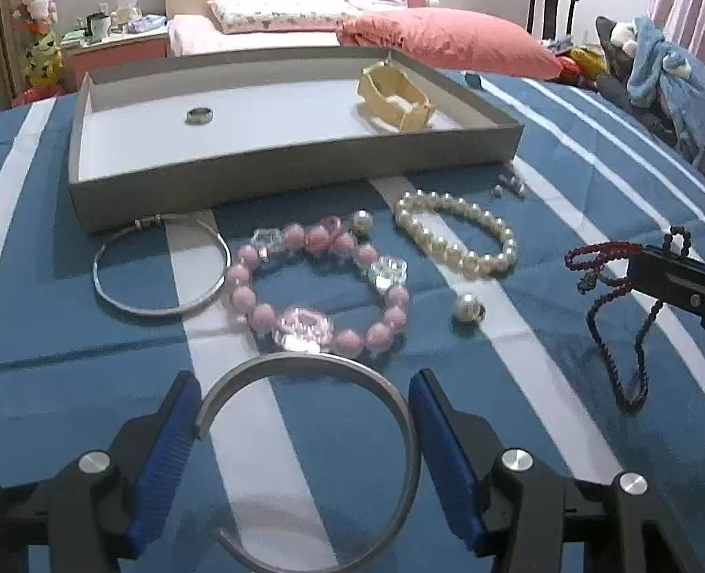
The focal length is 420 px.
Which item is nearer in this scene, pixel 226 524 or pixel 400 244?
pixel 226 524

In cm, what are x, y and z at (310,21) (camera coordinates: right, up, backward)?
(-15.5, 115.1, -158.0)

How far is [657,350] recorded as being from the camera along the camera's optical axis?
0.206 m

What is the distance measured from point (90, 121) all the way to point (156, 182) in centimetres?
16.6

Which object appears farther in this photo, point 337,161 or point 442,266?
point 337,161

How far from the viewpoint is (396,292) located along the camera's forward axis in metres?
0.194

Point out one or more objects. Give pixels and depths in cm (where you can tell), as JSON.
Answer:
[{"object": "pearl bracelet", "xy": [454, 246]}, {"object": "pink bead bracelet", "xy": [239, 298]}, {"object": "cloth", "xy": [615, 308]}, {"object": "grey tray", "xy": [280, 180], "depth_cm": 23.6}, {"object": "ring", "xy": [198, 116]}, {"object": "open silver cuff bangle", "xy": [364, 377]}]

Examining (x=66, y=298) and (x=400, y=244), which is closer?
(x=66, y=298)

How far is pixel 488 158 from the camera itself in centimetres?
31.2

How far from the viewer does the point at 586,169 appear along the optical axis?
358mm

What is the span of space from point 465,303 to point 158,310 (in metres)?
0.141

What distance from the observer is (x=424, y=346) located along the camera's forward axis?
18.6cm

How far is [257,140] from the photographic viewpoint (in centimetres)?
28.8

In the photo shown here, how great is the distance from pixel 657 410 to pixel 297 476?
0.188 meters

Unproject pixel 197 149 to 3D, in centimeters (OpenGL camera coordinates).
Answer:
(-10.6, 9.6, -27.0)

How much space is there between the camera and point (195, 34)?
1.437m

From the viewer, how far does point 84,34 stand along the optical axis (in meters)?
1.380

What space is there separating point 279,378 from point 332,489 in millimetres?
49
